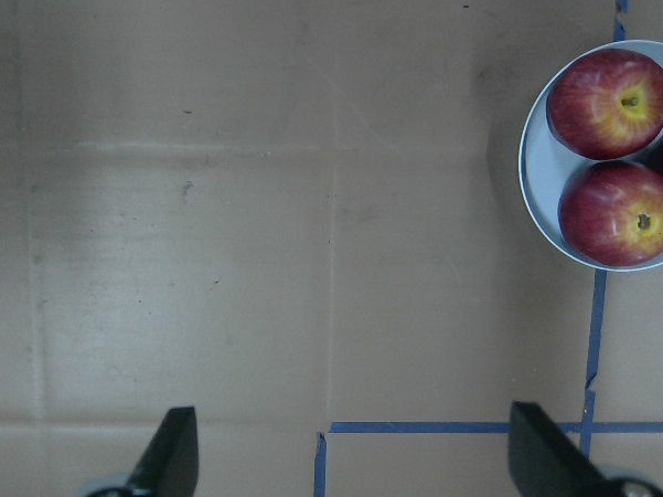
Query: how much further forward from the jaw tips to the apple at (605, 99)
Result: Around 20.7 centimeters.
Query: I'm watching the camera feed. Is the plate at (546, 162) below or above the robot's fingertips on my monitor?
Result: Above.
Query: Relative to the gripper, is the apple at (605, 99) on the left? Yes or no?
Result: No.
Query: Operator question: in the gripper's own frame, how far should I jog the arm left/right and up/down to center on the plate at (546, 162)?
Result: 17.7 centimeters right, 8.8 centimeters up.
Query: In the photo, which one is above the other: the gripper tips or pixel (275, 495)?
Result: The gripper tips.
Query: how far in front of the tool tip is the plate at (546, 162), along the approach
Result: Around 26.9 centimeters.
